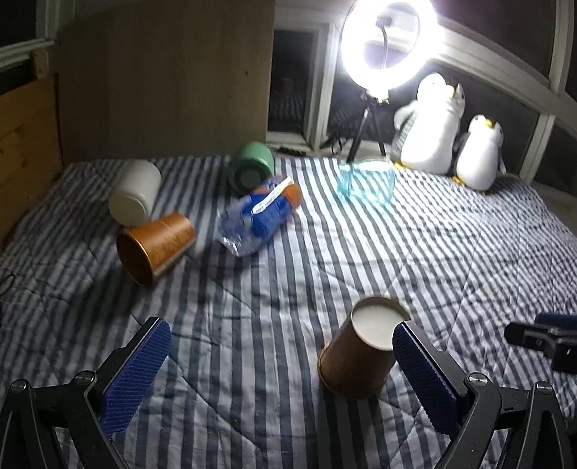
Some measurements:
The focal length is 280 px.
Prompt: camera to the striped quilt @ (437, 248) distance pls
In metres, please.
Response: 0.411

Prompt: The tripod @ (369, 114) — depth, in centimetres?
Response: 59.0

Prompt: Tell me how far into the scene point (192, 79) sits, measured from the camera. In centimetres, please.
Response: 50.2

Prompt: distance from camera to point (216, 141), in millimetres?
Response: 574

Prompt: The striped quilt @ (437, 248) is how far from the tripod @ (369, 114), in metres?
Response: 0.360

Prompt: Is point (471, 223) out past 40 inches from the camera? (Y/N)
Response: N

